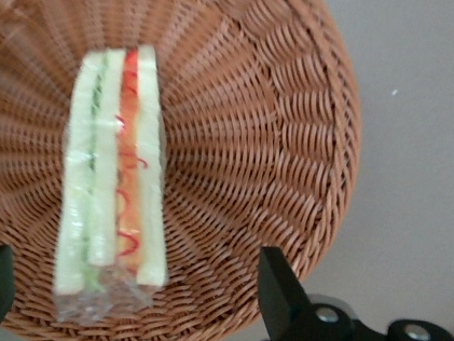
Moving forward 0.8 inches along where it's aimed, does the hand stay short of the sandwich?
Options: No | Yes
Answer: Yes
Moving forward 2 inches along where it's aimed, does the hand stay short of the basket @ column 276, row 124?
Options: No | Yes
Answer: Yes
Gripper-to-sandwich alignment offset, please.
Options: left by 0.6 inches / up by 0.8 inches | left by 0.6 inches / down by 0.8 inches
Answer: left by 0.6 inches / up by 0.8 inches
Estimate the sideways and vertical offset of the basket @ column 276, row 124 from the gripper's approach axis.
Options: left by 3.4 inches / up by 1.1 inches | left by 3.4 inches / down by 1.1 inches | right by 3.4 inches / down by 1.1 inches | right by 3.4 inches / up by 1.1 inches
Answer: right by 3.4 inches / up by 1.1 inches
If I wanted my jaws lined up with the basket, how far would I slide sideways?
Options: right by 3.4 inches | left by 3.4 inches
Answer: right by 3.4 inches
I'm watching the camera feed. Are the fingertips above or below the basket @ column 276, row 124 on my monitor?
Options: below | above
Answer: below
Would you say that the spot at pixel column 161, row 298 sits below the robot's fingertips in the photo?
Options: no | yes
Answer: yes
